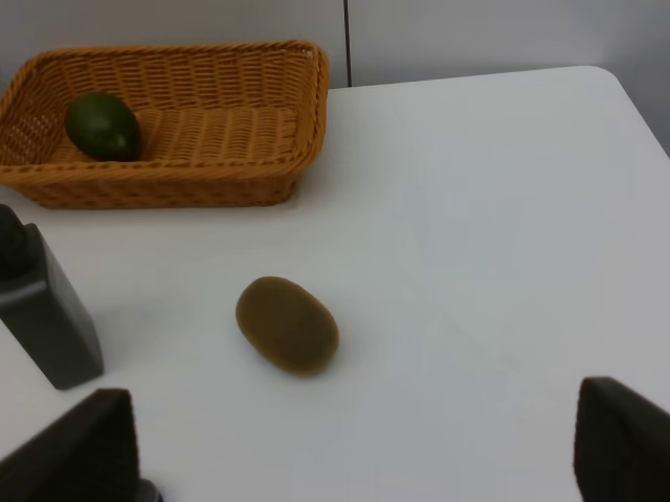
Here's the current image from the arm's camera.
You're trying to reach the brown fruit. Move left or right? Left.
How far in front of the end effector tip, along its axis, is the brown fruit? 276 mm.
